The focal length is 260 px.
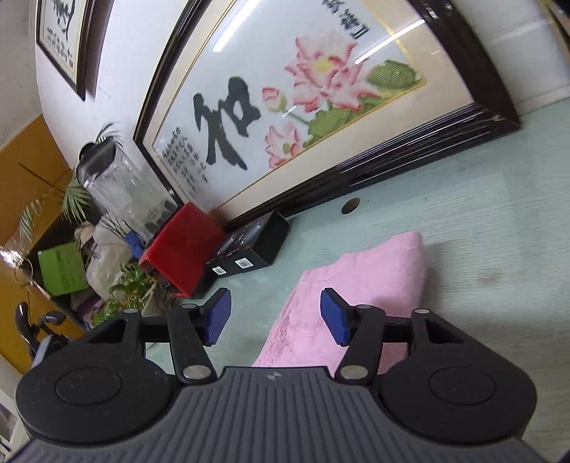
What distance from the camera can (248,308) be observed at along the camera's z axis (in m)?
0.400

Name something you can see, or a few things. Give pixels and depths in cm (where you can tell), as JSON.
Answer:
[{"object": "towel", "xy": [360, 292]}, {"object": "black box", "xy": [249, 249], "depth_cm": 43.9}]

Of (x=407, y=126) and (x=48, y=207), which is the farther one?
(x=48, y=207)

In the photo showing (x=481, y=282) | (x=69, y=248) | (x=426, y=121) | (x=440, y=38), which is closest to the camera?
(x=481, y=282)

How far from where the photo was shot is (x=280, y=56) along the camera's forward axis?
0.336 meters

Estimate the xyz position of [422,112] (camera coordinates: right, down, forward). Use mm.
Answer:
(185, -153, 270)

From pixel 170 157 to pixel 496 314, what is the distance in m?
0.778

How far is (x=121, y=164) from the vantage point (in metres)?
0.585

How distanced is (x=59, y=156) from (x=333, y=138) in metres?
1.799

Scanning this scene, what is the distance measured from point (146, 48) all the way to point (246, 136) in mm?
367

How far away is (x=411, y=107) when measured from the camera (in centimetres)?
27.5

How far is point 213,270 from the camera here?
56.3 centimetres

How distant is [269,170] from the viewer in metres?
0.500

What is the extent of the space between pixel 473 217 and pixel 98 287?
49.89 inches

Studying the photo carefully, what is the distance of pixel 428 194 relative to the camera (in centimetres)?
27.3

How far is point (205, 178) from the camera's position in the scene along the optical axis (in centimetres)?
65.0

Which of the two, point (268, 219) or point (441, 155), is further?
point (268, 219)

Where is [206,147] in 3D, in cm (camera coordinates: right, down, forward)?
(-15.9, -20.0, 57.3)
